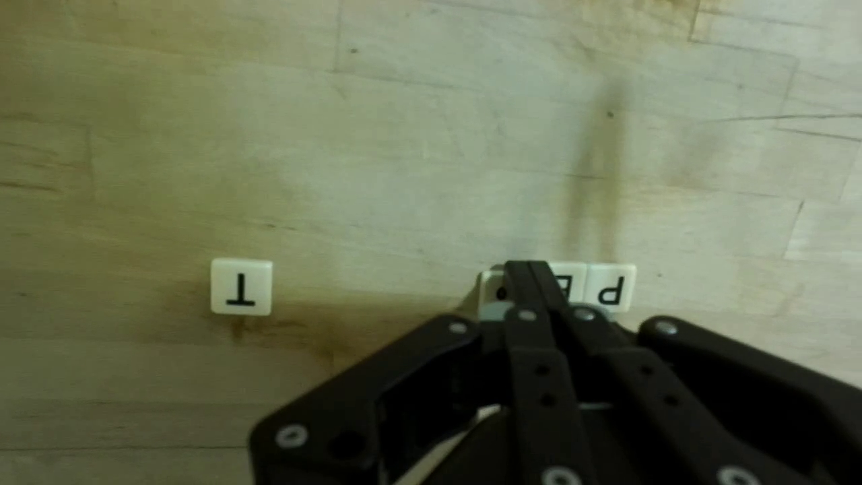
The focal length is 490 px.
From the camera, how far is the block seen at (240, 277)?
Around 15.9 cm.
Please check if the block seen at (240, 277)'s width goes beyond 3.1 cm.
No.
